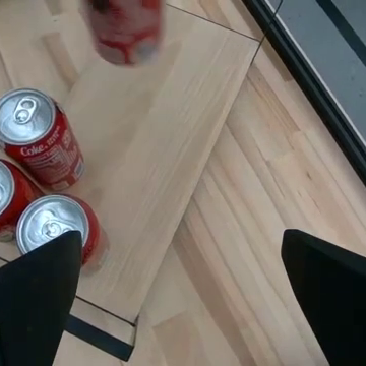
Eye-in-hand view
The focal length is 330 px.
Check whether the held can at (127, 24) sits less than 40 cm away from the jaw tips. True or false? true
